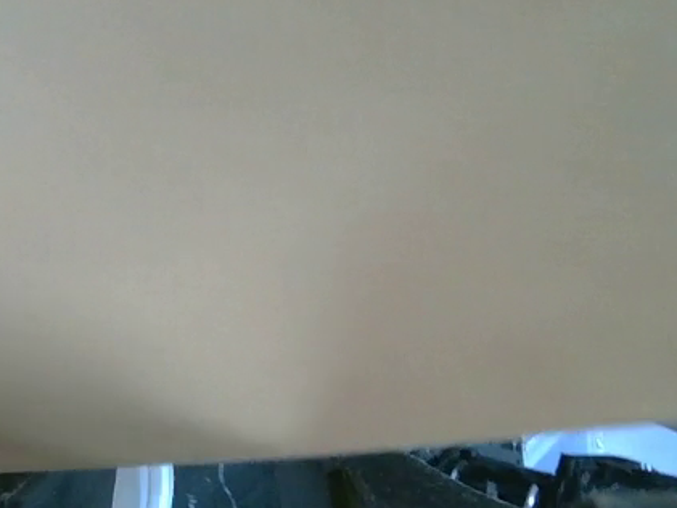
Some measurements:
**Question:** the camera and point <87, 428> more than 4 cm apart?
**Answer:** yes

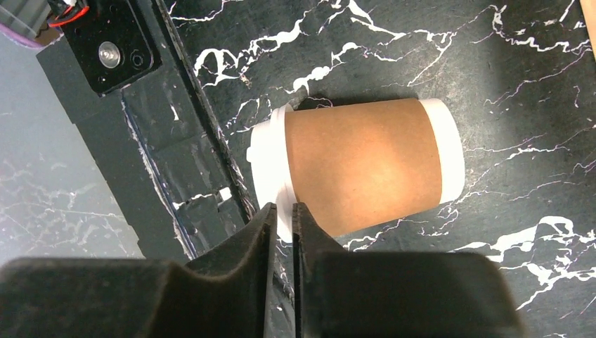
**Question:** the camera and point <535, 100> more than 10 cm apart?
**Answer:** yes

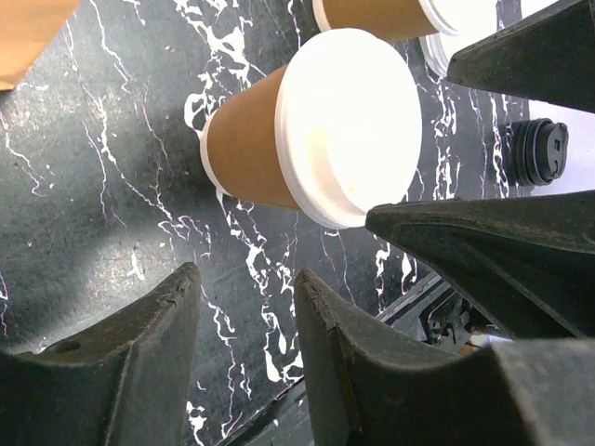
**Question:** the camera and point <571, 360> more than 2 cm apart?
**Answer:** yes

